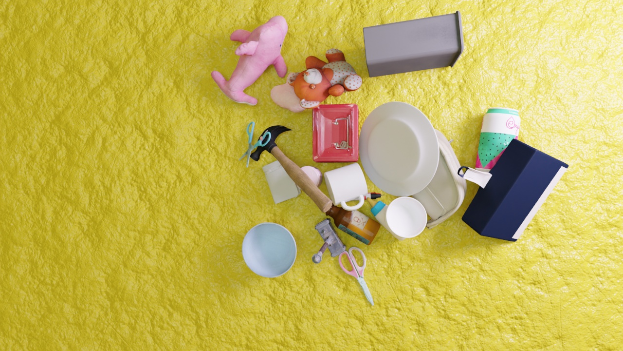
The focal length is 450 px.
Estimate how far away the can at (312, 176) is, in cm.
121.1
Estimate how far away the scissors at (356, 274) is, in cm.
123.0
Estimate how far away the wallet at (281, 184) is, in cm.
124.9
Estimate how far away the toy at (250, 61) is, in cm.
120.2
